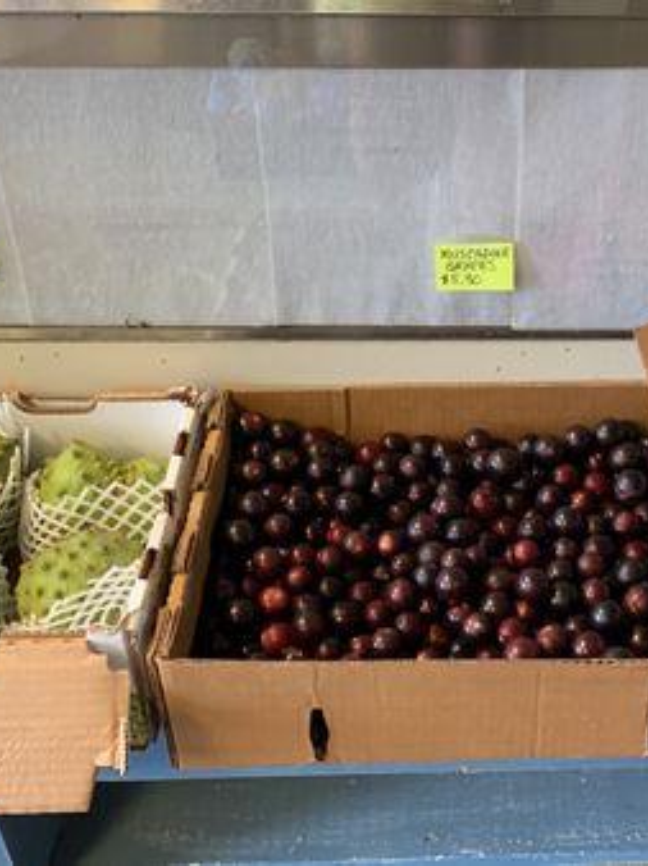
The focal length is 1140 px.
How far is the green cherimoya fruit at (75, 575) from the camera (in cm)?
127.5
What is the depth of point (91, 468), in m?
1.400
